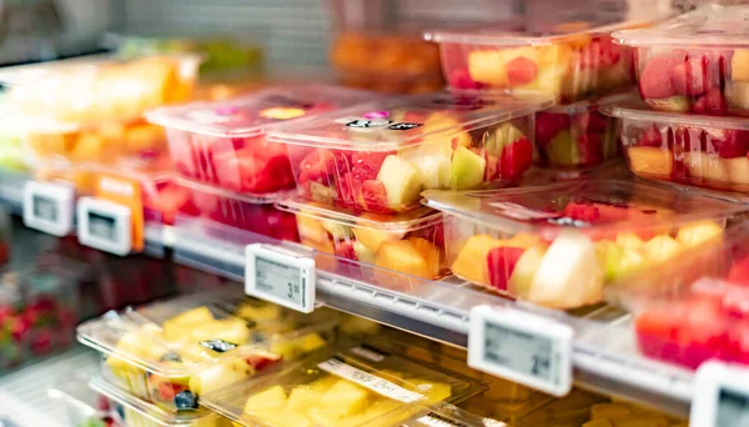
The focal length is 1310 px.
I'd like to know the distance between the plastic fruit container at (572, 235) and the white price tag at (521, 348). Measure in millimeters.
About 70 millimeters

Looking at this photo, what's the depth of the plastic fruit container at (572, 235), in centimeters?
About 72.8 centimeters

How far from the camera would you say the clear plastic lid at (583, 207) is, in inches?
About 30.6 inches

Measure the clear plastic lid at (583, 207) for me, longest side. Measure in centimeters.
About 19.1 centimeters

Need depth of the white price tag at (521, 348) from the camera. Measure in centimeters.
About 71.2 centimeters

